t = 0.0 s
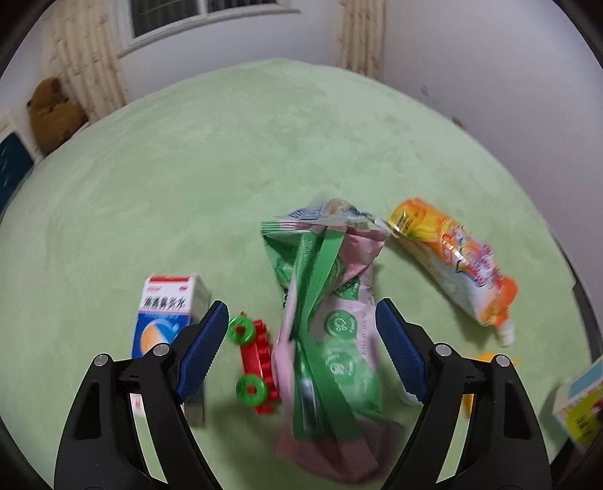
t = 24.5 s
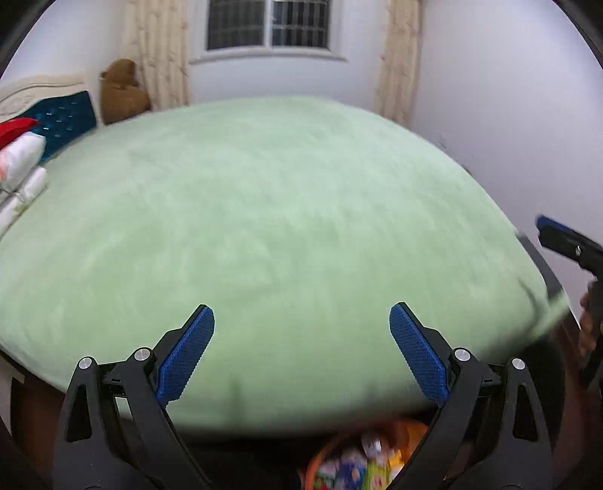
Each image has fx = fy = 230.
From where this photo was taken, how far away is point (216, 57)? 155.0 centimeters
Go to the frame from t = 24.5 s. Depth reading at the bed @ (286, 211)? 32.5 centimeters
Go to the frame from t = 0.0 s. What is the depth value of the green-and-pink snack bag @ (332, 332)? 15.8 centimeters
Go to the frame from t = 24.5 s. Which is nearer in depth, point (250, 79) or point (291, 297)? Point (291, 297)
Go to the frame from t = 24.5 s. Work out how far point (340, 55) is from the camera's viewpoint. 169.8 centimeters
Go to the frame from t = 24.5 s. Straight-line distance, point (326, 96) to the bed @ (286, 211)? 220.5 centimeters
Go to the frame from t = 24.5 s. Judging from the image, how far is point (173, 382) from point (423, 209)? 39.2 centimeters
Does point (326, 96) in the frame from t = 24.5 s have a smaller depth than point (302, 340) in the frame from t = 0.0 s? Nope
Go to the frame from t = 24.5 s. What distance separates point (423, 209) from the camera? 34.8 centimeters
